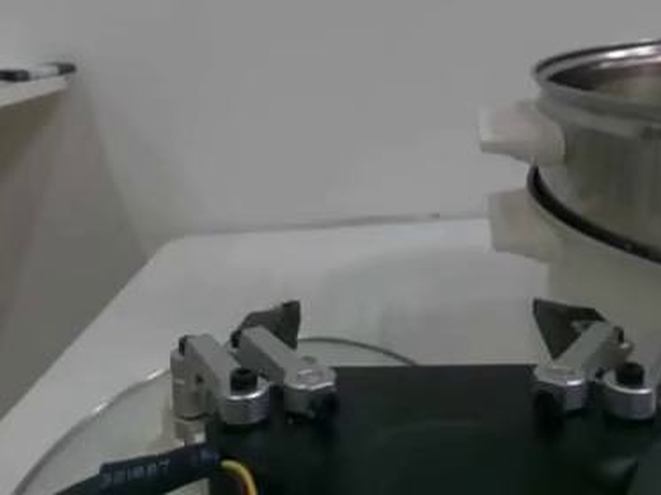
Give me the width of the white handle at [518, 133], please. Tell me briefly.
To grasp the white handle at [518, 133], the gripper must open about 4.6 centimeters.
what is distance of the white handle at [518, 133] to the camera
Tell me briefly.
The z-distance from the camera to the white handle at [518, 133] is 32.3 centimeters.
